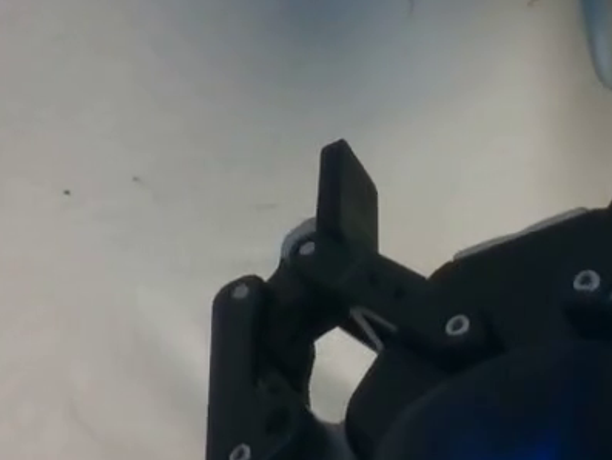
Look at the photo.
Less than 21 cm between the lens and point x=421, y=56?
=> No
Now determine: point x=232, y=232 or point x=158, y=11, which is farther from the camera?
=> point x=232, y=232
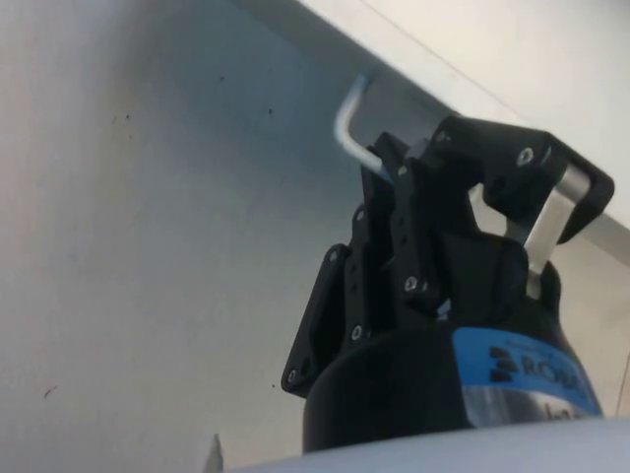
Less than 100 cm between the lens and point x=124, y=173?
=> Yes
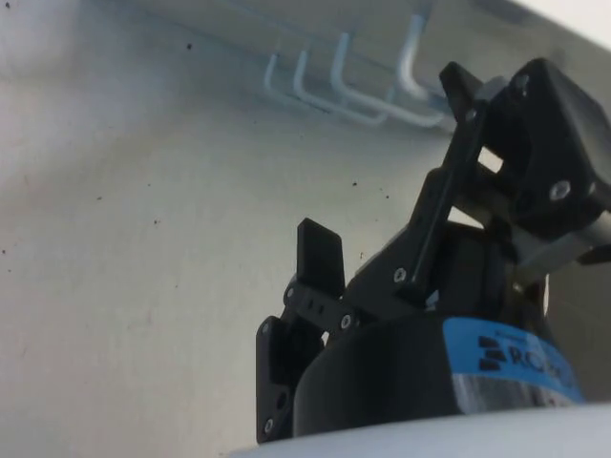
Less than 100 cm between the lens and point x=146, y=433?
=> Yes
